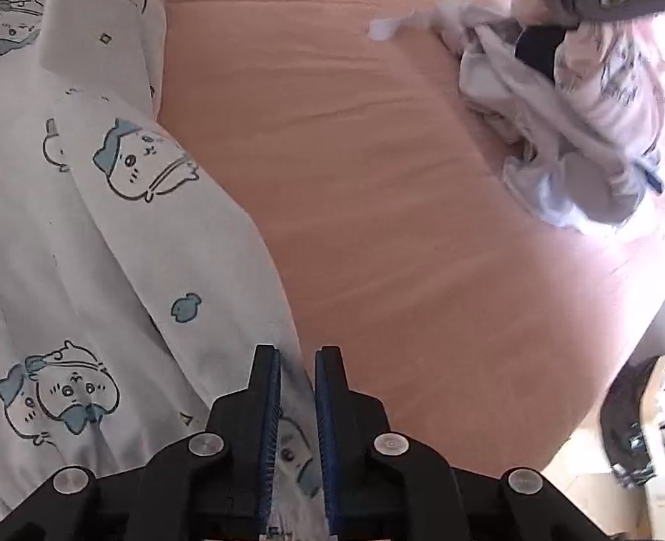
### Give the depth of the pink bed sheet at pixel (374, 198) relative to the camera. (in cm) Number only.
22.1

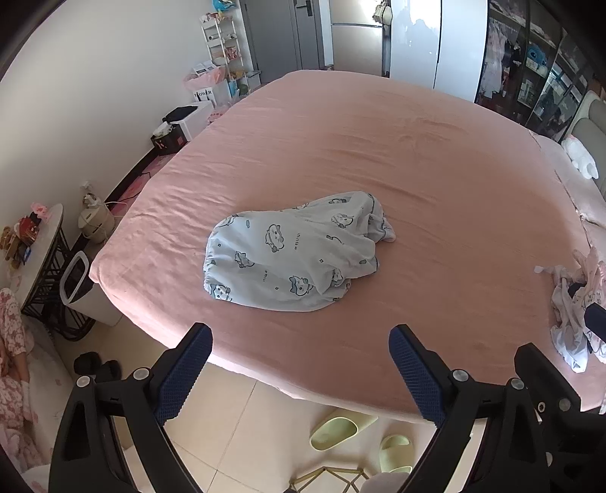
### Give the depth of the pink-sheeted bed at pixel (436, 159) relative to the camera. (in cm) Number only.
47.7

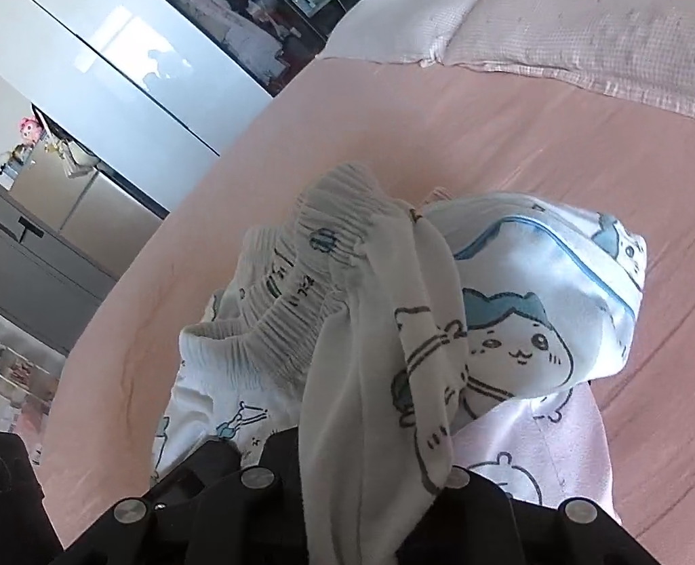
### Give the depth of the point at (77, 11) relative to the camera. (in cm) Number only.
126.6

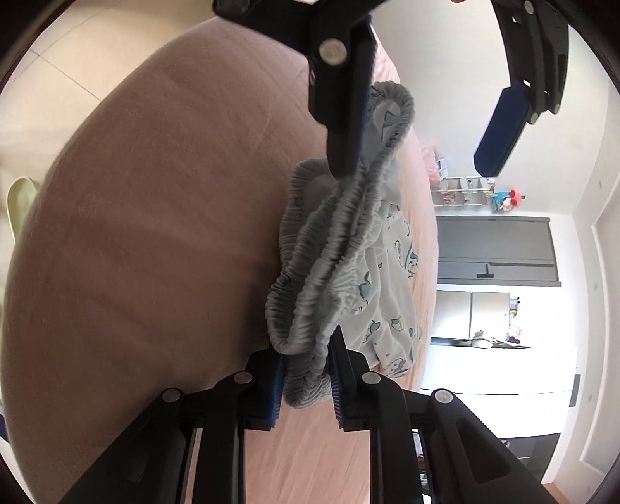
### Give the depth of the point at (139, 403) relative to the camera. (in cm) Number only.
6.3

